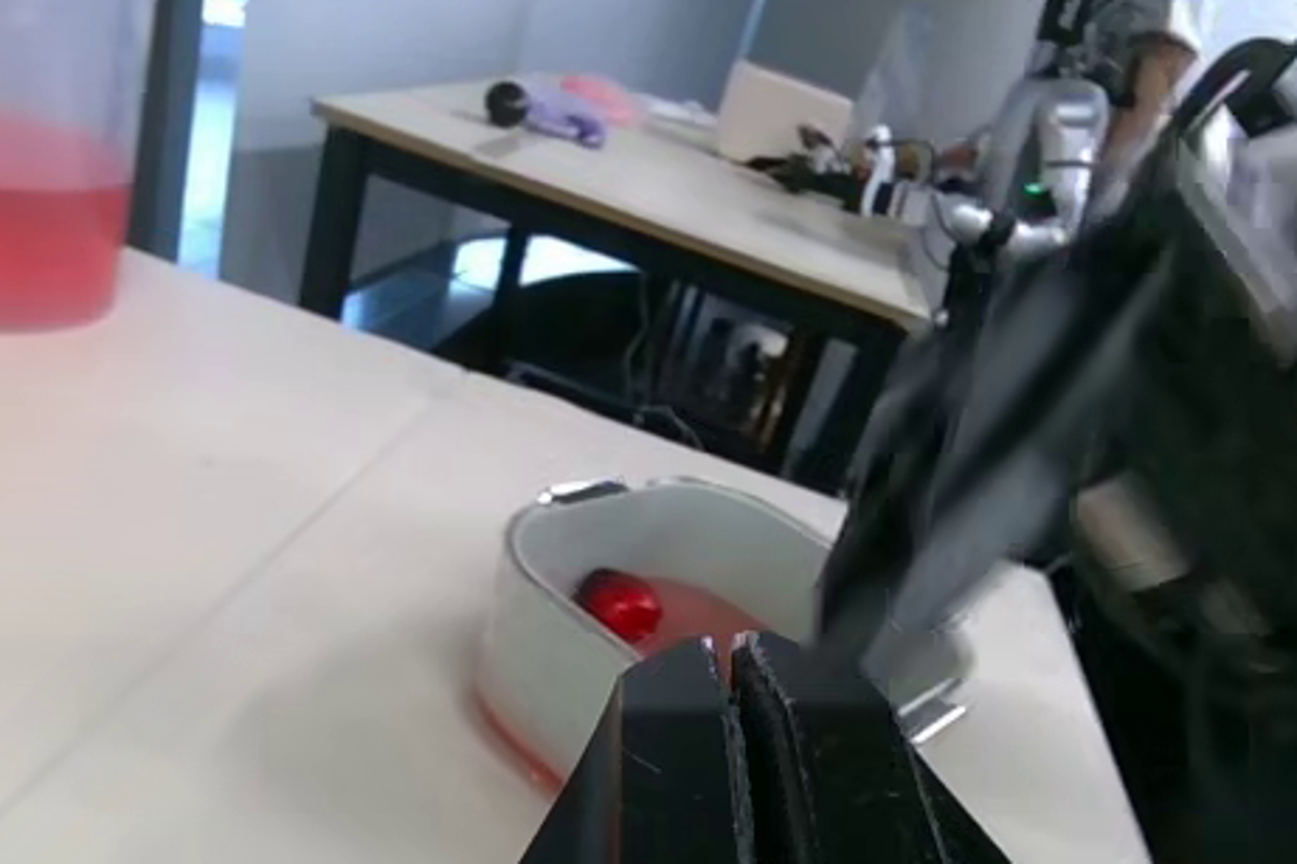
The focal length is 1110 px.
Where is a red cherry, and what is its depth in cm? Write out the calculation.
Position in the image: (609, 595)
Edges: (585, 578), (658, 626)
Span in pixels = sqrt((658 - 585)^2 + (626 - 578)^2) = 87 px
True span: about 3.3 cm
Distance = focal length * true span / span in pixels = 1110 * 3.3 / 87 = 42.1 cm
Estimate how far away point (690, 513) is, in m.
0.467
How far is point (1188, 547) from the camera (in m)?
0.145
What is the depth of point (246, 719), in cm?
36.7
